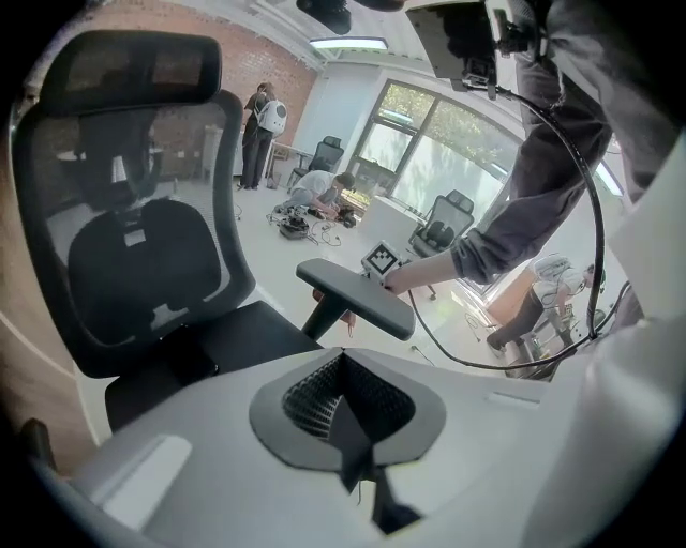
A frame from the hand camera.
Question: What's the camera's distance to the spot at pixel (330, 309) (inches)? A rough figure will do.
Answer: 13 inches

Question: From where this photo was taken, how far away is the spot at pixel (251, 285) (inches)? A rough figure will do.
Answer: 17 inches

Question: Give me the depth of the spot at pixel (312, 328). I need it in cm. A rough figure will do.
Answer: 38 centimetres

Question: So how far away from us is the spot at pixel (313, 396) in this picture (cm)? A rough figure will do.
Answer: 7 centimetres

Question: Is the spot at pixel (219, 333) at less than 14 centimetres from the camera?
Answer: No

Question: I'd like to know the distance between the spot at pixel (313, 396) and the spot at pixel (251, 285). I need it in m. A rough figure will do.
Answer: 0.42 metres

